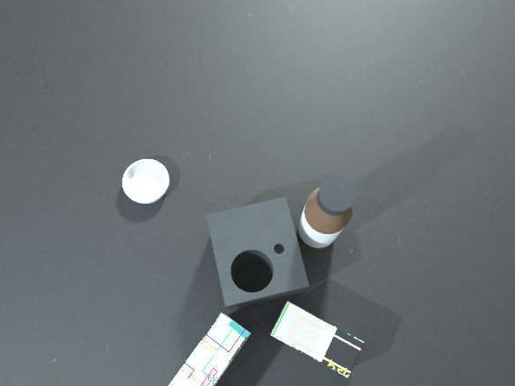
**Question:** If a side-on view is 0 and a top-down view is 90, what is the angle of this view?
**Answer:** approximately 71 deg

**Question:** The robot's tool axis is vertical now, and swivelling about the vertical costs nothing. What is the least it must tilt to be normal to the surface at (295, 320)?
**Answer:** approximately 0 deg

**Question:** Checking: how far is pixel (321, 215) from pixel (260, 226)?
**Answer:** approximately 7.2 cm

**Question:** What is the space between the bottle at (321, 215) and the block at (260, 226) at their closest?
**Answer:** approximately 1.0 cm

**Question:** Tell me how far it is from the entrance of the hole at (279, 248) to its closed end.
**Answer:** approximately 1.2 cm

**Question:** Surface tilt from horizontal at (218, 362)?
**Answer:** approximately 0 deg

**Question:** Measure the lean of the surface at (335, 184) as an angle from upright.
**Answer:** approximately 90 deg

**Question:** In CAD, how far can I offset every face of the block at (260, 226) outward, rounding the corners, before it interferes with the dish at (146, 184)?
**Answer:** approximately 6.6 cm

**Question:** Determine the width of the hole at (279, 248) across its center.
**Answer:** approximately 1.0 cm

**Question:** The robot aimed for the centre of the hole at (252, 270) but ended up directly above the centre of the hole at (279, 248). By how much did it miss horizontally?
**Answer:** approximately 3.3 cm

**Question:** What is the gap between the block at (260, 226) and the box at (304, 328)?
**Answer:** approximately 0.8 cm

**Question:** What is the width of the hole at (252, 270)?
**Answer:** approximately 4.0 cm

